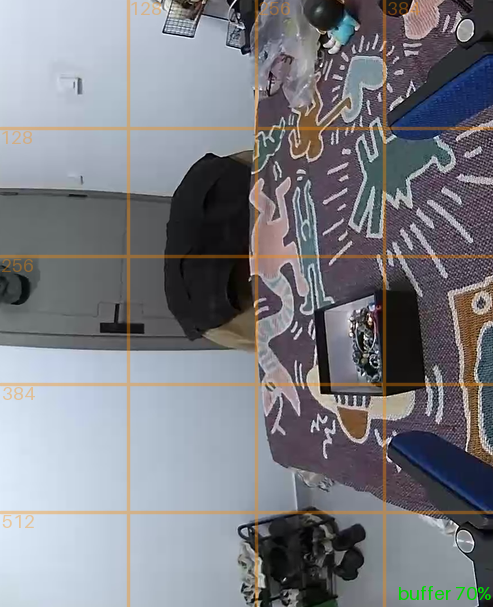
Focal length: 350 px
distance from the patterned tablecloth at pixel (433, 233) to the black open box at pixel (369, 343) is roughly 0.140 m
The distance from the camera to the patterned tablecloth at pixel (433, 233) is 0.313 m.
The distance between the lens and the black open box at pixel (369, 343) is 0.372 m.
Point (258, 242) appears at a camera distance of 0.674 m.
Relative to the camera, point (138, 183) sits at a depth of 1.808 m.
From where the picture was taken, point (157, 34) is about 0.876 m away.
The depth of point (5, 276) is 1.467 m.
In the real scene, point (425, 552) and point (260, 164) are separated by 1.530 m, point to point.
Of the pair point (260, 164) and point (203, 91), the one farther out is point (203, 91).
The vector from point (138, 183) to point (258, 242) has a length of 1.408 m.
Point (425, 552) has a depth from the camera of 1.026 m.
